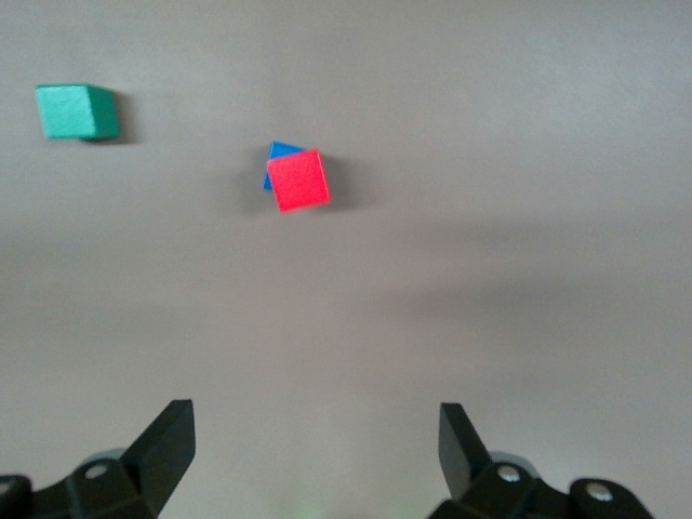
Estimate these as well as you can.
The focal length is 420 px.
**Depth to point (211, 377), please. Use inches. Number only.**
21.7

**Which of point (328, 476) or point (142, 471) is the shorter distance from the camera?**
point (142, 471)

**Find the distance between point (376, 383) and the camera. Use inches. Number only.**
22.2

